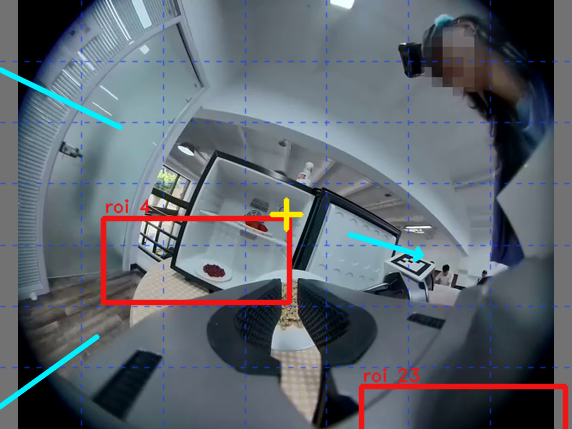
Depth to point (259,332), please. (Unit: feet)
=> 0.2 feet
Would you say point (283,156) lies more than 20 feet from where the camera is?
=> no
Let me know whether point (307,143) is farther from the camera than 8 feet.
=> no
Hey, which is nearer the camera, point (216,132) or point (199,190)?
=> point (199,190)
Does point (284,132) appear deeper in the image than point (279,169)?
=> no
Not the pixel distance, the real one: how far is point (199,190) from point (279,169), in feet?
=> 13.0 feet
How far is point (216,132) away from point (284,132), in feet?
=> 9.7 feet
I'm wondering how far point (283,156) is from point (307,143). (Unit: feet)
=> 7.8 feet
